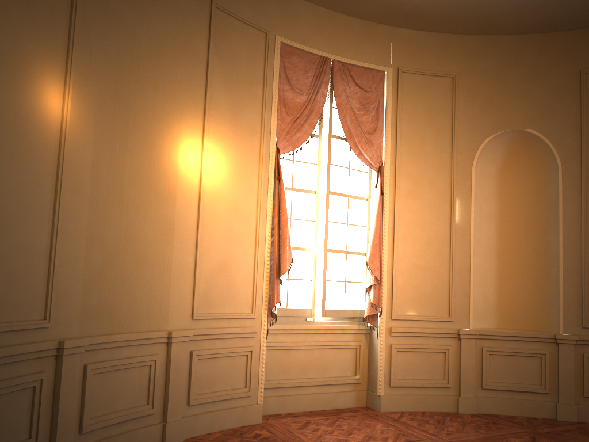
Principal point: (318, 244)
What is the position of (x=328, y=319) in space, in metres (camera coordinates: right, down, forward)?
(0.11, 0.81, 5.47)

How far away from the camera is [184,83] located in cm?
426

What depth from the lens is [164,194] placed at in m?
4.07

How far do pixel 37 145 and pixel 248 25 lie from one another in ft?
8.56

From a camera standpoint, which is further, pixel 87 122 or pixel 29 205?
pixel 87 122

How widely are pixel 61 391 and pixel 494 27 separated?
5531 mm

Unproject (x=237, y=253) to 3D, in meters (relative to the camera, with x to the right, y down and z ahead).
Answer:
(-0.74, 0.08, 4.68)

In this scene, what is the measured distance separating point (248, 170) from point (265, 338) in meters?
1.59

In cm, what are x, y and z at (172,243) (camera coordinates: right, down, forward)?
(-118, -1, 413)

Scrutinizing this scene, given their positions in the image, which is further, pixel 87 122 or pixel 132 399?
pixel 132 399

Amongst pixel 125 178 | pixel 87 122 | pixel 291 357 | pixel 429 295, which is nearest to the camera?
pixel 87 122

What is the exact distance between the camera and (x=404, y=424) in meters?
4.91

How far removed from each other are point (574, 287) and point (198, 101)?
4.27m

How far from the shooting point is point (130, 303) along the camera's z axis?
3766 mm

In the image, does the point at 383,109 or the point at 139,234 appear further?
the point at 383,109

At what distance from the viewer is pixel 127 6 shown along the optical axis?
373 centimetres

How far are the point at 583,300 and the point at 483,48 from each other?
119 inches

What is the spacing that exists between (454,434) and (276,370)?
1800 mm

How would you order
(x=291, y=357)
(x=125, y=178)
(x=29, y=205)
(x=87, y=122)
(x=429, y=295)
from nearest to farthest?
(x=29, y=205) → (x=87, y=122) → (x=125, y=178) → (x=291, y=357) → (x=429, y=295)

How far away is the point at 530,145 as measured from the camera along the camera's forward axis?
5.92m

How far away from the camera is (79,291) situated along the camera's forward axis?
131 inches

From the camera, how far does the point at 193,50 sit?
4.36m

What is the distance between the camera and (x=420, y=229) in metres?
5.66
